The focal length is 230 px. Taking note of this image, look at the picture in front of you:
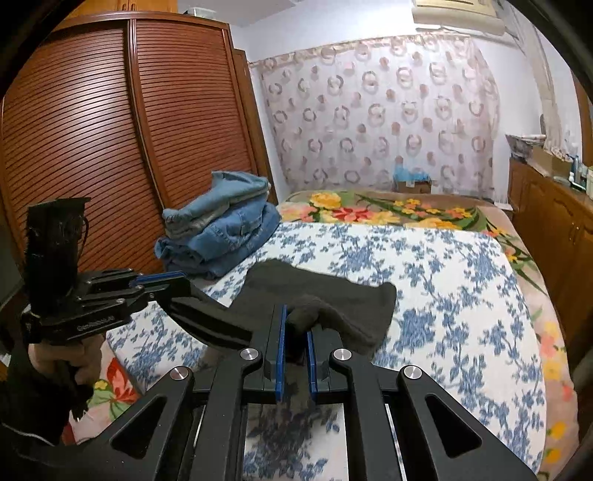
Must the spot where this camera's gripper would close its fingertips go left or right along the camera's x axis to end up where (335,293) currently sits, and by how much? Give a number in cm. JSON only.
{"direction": "right", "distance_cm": 5.2}

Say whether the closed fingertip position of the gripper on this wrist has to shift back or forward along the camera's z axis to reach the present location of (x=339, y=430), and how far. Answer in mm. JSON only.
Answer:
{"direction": "forward", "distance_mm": 32}

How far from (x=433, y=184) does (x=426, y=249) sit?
1767mm

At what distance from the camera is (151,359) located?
0.862 ft

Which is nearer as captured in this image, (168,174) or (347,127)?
(168,174)

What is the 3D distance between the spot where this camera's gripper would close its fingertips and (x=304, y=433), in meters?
0.135

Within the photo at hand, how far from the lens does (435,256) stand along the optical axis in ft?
1.130

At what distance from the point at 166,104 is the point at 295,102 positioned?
1.476 meters

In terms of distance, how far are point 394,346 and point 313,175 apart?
218.9 centimetres

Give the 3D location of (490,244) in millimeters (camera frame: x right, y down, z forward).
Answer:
(379, -16, 328)

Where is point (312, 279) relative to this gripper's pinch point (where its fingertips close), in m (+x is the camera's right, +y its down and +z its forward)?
(0.024, 0.002, 0.204)

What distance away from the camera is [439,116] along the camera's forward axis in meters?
1.389

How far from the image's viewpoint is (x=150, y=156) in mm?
791

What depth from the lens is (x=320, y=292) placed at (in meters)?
0.306

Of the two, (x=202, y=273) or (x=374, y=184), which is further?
(x=374, y=184)

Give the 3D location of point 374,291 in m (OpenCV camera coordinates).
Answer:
(0.108, 0.052, 0.299)

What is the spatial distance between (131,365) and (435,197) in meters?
1.571

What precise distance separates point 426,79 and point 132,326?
2.289 m

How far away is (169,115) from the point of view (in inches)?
32.21

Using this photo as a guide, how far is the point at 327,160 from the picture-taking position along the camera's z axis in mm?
2084

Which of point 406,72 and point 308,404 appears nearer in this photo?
point 308,404

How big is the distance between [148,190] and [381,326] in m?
1.025

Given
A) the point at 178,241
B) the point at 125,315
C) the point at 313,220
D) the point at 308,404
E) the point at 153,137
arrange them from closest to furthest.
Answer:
the point at 125,315, the point at 308,404, the point at 178,241, the point at 153,137, the point at 313,220

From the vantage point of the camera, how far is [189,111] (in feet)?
2.975

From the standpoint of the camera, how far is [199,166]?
40.86 inches

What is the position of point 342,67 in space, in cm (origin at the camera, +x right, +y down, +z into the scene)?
(41.9, -164.9, 152.4)

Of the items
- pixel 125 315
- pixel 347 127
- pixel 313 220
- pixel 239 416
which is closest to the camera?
pixel 239 416
